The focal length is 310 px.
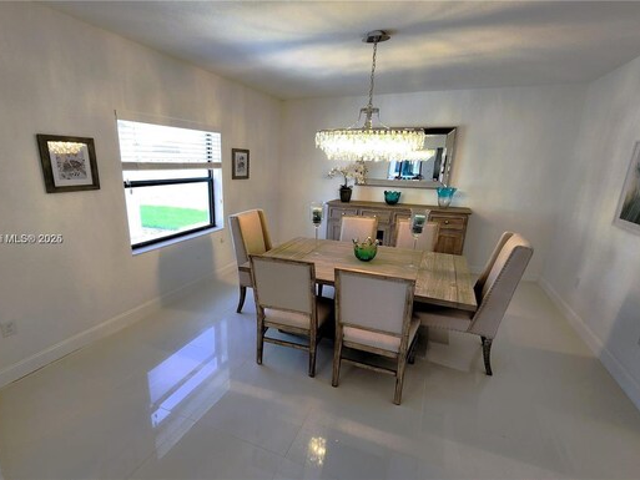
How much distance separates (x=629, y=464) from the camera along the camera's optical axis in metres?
1.68

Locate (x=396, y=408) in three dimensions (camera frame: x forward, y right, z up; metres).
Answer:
(1.92, 0.46, -1.03)

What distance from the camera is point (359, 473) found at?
4.93 feet

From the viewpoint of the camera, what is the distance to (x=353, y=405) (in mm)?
1919

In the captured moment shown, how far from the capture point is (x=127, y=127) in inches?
98.3

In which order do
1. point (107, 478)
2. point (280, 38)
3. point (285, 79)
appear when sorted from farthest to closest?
point (285, 79), point (280, 38), point (107, 478)

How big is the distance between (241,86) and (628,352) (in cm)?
432

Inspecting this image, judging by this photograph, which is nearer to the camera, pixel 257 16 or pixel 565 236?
pixel 257 16

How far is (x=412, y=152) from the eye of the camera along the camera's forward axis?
8.81ft

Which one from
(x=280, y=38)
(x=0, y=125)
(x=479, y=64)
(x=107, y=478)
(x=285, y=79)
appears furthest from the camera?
(x=285, y=79)

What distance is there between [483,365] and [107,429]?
2.49m

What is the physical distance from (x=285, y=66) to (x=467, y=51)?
5.21ft

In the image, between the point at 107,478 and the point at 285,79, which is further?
the point at 285,79

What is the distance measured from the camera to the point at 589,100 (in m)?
3.48

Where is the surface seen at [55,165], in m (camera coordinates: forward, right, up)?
(1.95, -1.77, 0.50)

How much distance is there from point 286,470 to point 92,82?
9.06 ft

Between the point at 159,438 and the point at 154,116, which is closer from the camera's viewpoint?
the point at 159,438

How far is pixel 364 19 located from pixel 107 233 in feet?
8.00

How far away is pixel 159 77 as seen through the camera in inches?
103

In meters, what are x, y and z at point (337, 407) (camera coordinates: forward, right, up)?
(1.90, 0.10, -1.02)

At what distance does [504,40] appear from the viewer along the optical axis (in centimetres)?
232

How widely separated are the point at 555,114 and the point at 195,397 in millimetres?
4588

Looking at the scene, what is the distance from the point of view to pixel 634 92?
8.70 ft
